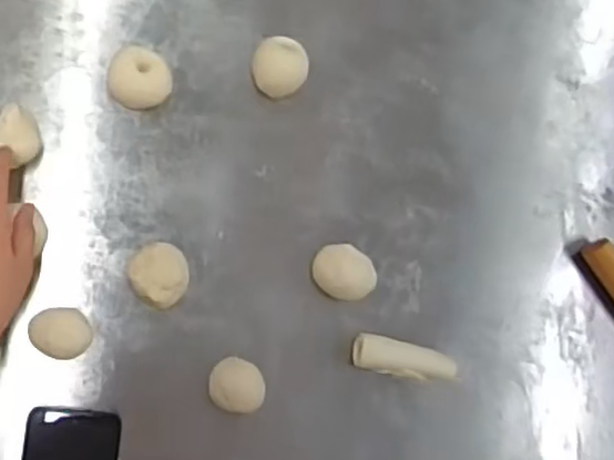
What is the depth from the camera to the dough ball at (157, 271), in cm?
59.6
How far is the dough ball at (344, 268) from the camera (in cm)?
62.0
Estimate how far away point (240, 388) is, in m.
0.592
